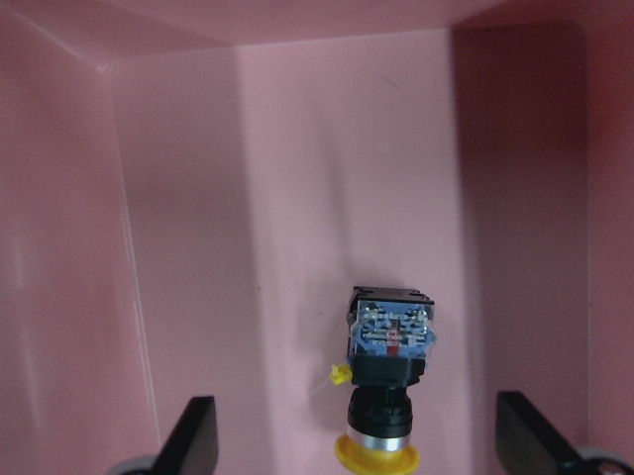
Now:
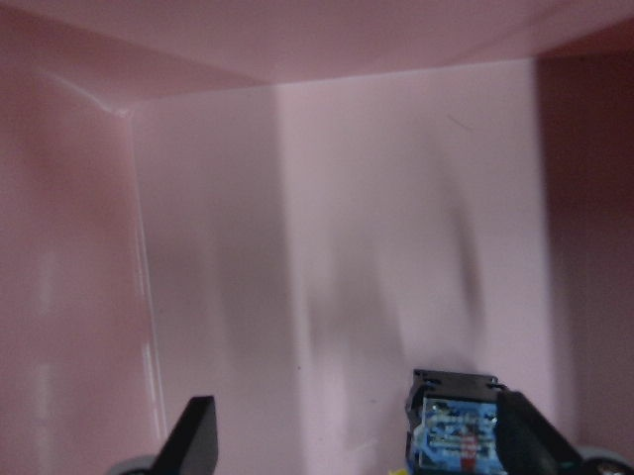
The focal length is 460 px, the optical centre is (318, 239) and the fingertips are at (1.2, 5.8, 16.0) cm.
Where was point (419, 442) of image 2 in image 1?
[354, 336]
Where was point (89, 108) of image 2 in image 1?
[72, 62]
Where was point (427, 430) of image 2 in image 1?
[360, 325]
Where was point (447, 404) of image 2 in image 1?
[376, 304]
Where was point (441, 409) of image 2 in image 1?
[372, 309]
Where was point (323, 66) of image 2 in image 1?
[276, 31]
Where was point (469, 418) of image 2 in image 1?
[393, 314]
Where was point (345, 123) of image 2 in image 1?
[295, 81]
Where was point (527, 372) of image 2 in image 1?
[443, 288]
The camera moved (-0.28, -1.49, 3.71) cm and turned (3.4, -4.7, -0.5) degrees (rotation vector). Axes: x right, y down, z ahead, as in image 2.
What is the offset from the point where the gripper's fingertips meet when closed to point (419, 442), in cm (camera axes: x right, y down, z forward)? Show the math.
In image 1: (354, 336)
Lens distortion: small
Without the rotation = (354, 336) rotated by (-3.4, 4.7, 0.5) degrees = (392, 367)
Shift in y = 367 − 442 = -75 px
Pixels from centre = 367 − 239 = 128 px
Depth = (focal length × move down − pixels from centre × move ahead) ÷ shift = (460 × (-1.49) − 128 × 3.71) ÷ (-75) = (-685.4 − 474.88) ÷ (-75) = -1160.28 ÷ (-75) = 15.5 cm
Right of the camera = (x − centre x) × depth ÷ focal length = (419 − 318) × 15.5 ÷ 460 = 3.4 cm
Down from the camera = (y − centre y) × depth ÷ focal length = (442 − 239) × 15.5 ÷ 460 = 6.8 cm
From the fingertips = (right, down, depth) − fingertips = (3.4, 6.8, 15.5) − (1.2, 5.8, 16.0) = (2.2, 1.0, -0.5) cm
Would closing now pinch that exact spot? maybe
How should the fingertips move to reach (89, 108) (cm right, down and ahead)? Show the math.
In image 1: (72, 62)
Lens distortion: small
Without the rotation = (72, 62) rotated by (-3.4, 4.7, 0.5) degrees = (124, 97)
Shift in x = 124 − 89 = 35 px
Pixels from centre = 124 − 318 = -194 px
Depth = (focal length × move right − pixels from centre × move ahead) ÷ shift = (460 × (-0.28) − (-194) × 3.71) ÷ 35 = (-128.8 − (-719.74)) ÷ 35 = 590.94 ÷ 35 = 16.9 cm
Right of the camera = (x − centre x) × depth ÷ focal length = (89 − 318) × 16.9 ÷ 460 = -8.4 cm
Down from the camera = (y − centre y) × depth ÷ focal length = (108 − 239) × 16.9 ÷ 460 = -4.8 cm
From the fingertips = (right, down, depth) − fingertips = (-8.4, -4.8, 16.9) − (1.2, 5.8, 16.0) = (-9.6, -10.6, 0.9) cm
Would closing now pinch that exact spot? no
